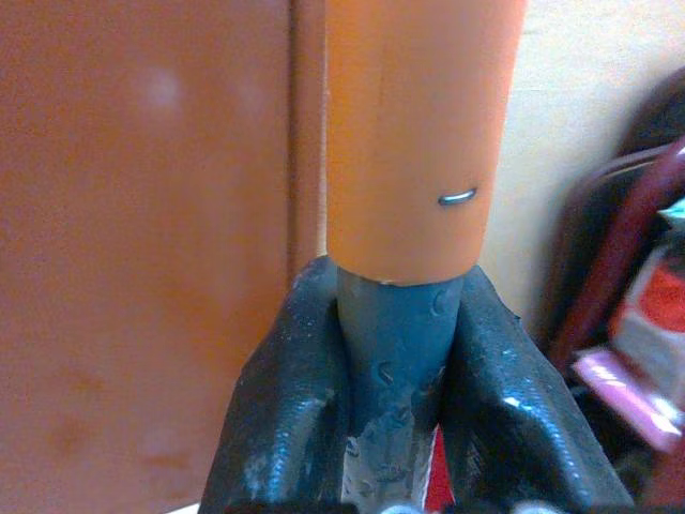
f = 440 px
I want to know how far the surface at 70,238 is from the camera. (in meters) 0.488 m.
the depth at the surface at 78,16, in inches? 15.0 in.
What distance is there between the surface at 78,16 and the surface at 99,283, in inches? 11.6 in.
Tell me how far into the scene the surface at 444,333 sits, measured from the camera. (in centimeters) 6.5 cm.
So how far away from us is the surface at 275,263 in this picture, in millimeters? 616 mm.
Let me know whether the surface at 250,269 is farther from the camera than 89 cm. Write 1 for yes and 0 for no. 0
